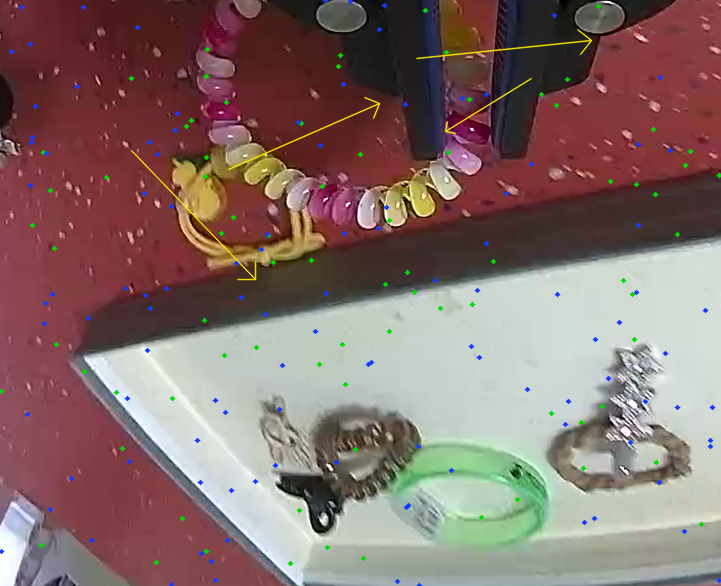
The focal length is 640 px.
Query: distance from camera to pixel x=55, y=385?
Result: Somewhere near 35.1 cm.
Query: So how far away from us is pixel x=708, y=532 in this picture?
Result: The camera is 27.4 cm from pixel x=708, y=532.
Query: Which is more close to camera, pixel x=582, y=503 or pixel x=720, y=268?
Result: The closer one is pixel x=720, y=268.
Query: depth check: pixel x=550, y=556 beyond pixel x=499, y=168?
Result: yes
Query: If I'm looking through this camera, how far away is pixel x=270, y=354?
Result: Depth: 27.0 cm.
